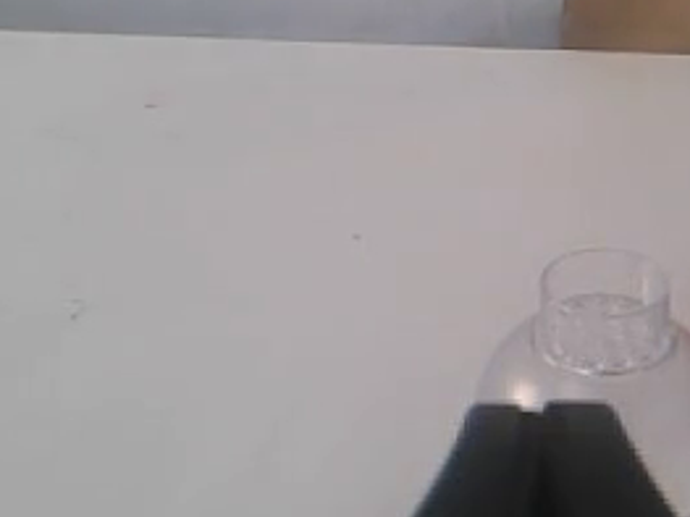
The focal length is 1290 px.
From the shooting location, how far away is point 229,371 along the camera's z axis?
1.615 feet

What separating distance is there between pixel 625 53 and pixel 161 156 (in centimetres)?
30.6

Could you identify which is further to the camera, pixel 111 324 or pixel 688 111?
pixel 688 111

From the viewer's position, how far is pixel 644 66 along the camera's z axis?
2.391ft

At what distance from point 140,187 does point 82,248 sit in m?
0.060

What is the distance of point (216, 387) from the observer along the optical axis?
0.485m

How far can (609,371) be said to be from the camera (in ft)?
1.243

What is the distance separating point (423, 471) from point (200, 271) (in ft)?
0.535

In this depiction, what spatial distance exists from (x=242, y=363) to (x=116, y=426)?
0.051 metres

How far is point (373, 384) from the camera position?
47.6cm

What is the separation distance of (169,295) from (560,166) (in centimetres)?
20.1

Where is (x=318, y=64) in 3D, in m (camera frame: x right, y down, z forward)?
(-0.016, -0.114, 0.760)

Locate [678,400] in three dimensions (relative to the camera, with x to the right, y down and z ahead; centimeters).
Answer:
(9.8, 4.2, 37.9)

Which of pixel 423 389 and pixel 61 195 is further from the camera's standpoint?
pixel 61 195

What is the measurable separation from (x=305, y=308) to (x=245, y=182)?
12.1cm

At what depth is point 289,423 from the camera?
1.512 ft

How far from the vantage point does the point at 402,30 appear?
2.680 ft

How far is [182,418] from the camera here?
46.9 cm

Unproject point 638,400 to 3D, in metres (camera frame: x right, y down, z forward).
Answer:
(0.087, 0.042, 0.380)

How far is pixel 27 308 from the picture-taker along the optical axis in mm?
542
